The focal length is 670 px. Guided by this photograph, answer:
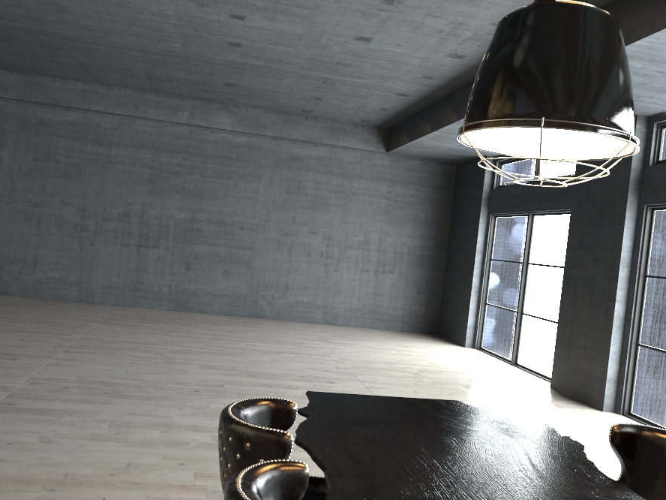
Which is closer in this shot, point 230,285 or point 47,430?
point 47,430

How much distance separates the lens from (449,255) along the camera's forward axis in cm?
1455

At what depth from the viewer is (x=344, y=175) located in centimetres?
1428

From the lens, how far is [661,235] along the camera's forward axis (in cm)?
812

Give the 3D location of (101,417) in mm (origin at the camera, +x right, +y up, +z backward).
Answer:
(-2021, -1464, -5849)

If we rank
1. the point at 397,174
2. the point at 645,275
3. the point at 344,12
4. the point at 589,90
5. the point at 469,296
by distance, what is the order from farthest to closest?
the point at 397,174, the point at 469,296, the point at 645,275, the point at 344,12, the point at 589,90

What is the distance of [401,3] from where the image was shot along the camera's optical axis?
698cm

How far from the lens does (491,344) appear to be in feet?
41.3

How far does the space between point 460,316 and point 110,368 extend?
776 centimetres

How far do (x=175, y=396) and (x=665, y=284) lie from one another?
5841 millimetres

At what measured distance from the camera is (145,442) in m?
5.32

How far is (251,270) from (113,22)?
6252mm

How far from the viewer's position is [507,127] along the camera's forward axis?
2108 millimetres

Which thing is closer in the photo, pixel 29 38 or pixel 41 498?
pixel 41 498

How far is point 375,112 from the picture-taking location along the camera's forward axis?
41.9 feet

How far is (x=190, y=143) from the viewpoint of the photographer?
1368cm

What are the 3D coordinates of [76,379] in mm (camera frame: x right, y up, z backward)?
(-2726, -1373, -7111)

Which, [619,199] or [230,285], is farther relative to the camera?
[230,285]

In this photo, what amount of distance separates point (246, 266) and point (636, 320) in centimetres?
798

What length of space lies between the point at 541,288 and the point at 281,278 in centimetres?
554

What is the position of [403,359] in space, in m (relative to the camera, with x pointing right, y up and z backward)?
(1.15, -1.78, -10.85)

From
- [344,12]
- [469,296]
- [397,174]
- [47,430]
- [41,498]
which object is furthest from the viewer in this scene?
[397,174]

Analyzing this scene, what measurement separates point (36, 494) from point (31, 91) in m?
10.7
